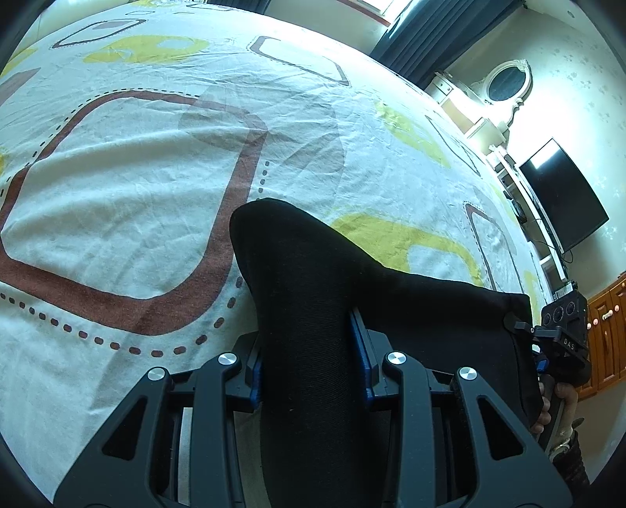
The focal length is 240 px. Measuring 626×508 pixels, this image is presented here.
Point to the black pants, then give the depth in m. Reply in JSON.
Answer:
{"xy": [313, 297], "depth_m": 0.089}

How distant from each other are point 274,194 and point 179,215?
0.071m

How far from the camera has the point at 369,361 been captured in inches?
2.92

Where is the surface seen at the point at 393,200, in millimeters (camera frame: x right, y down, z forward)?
(87, -57, 246)

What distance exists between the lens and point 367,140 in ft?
0.980

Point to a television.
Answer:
(563, 195)

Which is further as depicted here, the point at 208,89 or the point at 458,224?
the point at 458,224

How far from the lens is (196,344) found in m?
0.102

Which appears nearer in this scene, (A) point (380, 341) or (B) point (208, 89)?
(A) point (380, 341)

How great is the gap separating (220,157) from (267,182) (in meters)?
0.043

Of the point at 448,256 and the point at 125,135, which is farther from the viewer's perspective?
the point at 448,256

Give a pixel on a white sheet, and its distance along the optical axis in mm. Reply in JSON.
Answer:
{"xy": [157, 188], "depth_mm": 129}

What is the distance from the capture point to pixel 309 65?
0.394m

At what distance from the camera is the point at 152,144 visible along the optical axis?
0.464 ft

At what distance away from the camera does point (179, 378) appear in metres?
0.066

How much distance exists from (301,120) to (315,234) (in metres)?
0.202

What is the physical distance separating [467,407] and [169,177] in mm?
192

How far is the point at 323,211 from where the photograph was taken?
0.186 metres

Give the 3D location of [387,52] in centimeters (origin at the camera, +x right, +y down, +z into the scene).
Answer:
(83.9, -225.5, 190.5)

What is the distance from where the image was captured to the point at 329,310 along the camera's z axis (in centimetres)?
9.0
